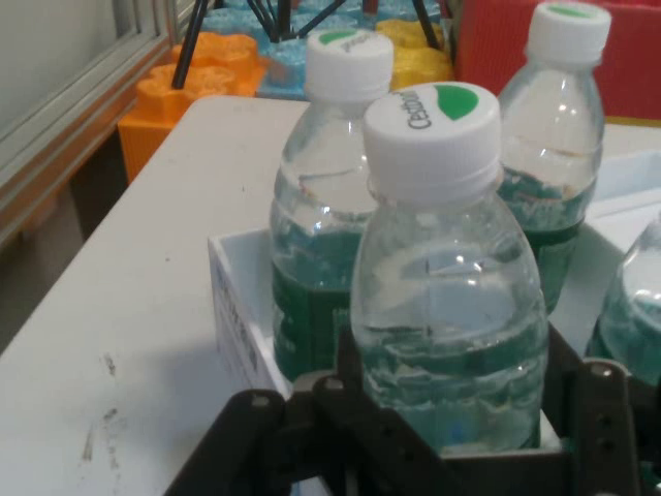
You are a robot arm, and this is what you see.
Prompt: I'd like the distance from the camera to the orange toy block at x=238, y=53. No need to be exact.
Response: That's 934mm.

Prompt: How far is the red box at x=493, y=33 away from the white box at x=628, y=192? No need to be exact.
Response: The distance is about 518mm.

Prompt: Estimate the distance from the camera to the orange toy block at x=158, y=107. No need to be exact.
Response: It's about 795mm away.

